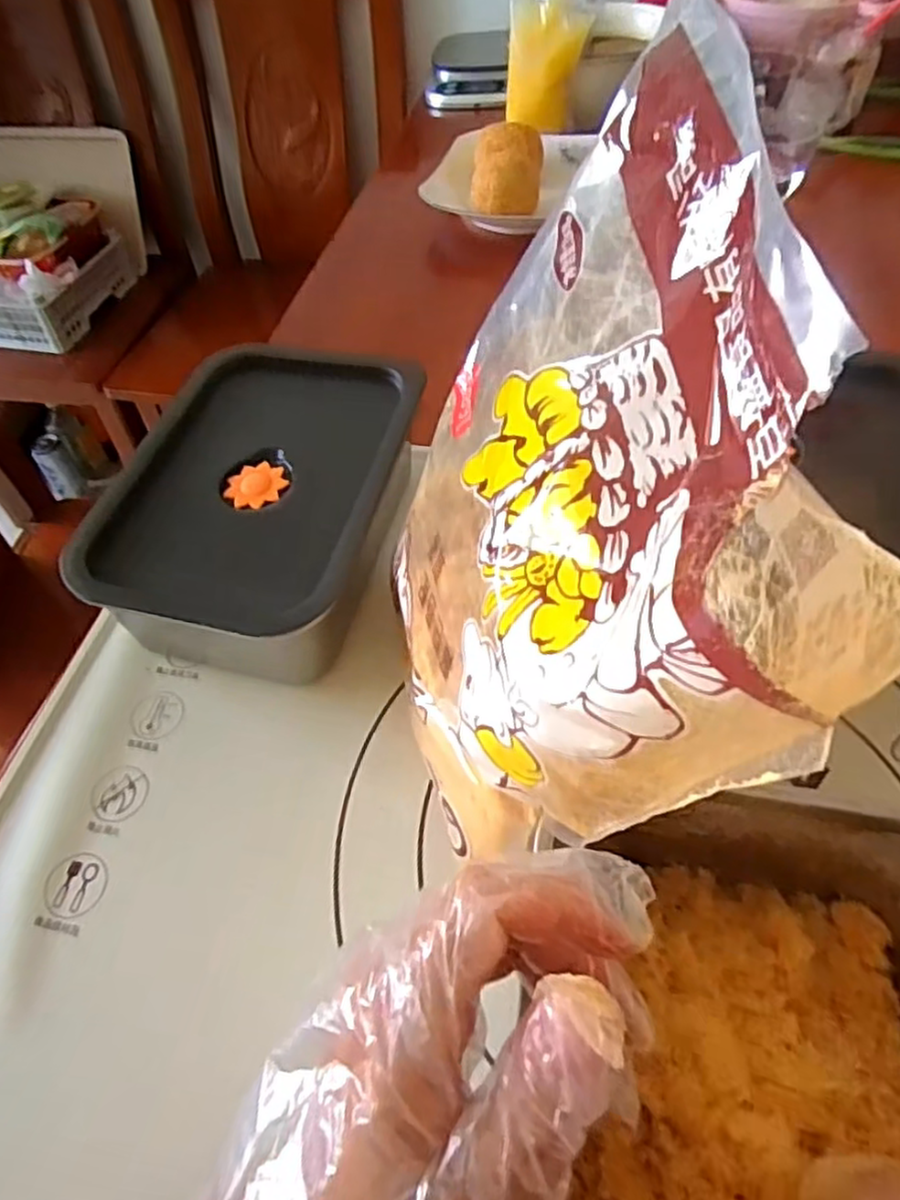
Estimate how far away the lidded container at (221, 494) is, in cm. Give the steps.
Edges: (303, 351), (183, 661)
True size ≈ 20.5 cm
Size in the image = √((303 − 183)² + (661 − 351)²) = 332 px
Focal length ≈ 710 px
Depth = focal length × true size / size in the image = 710 × 20.5 / 332 = 43.8 cm
